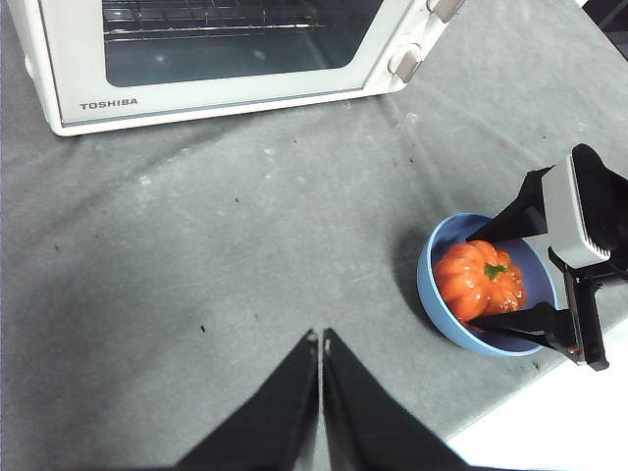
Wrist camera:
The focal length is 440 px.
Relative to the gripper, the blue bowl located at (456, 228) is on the right.
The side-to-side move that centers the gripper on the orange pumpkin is 13.5 cm right.
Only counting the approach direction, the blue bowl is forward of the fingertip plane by 30.4 cm.
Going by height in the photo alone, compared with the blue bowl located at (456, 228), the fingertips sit lower.
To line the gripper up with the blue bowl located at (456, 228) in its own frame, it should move 13.0 cm right and 7.3 cm down.
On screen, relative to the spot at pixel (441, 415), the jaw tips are higher.
